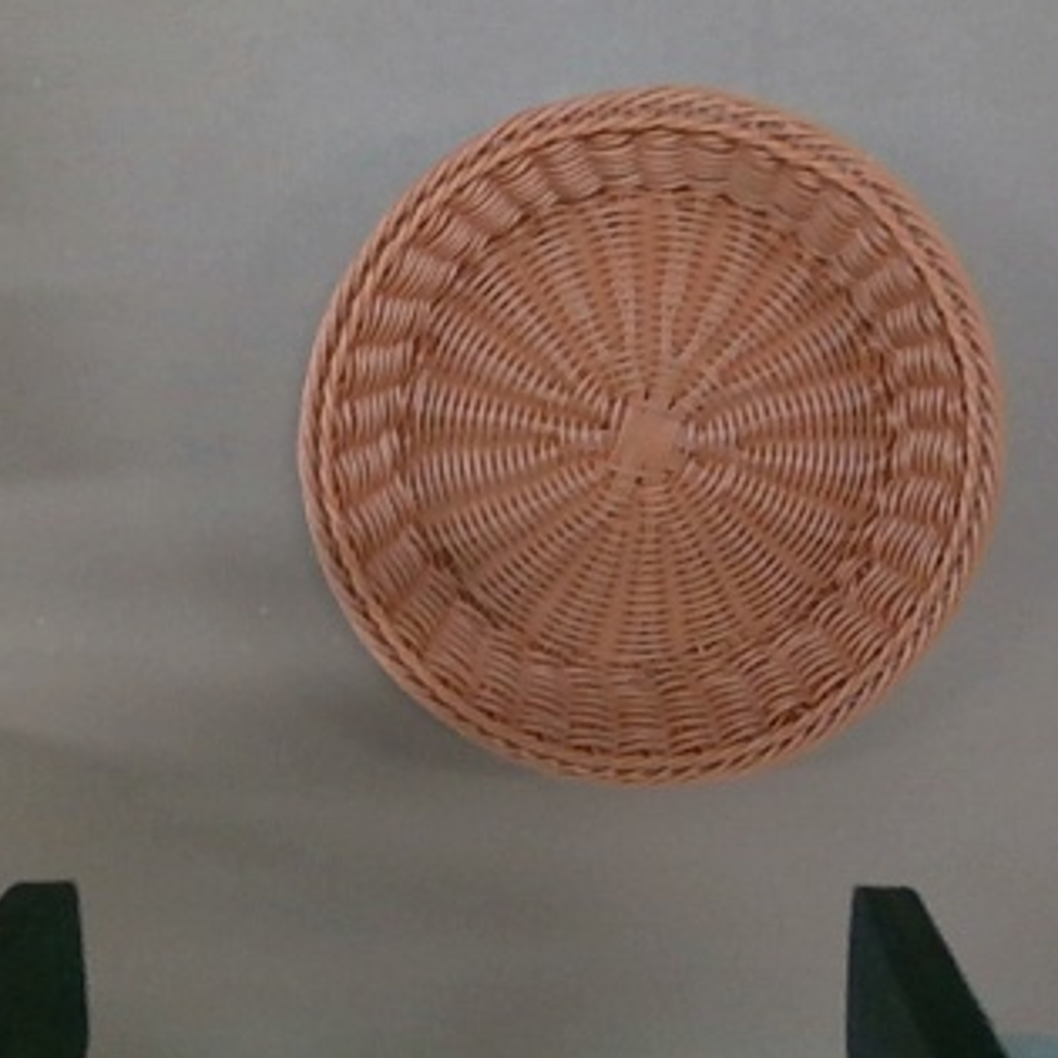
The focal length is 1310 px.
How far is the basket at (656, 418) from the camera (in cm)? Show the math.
Actual size ~ 29.2 cm
Opposite edges: (458, 730), (847, 146)
Size in pixels = sqrt((847 - 458)**2 + (730 - 146)**2) = 702 px
Distance = focal length * actual size / size in pixels = 1310 * 29.2 / 702 = 54.5 cm
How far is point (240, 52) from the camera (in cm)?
56.8
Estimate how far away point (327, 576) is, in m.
0.60
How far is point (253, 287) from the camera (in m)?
0.58
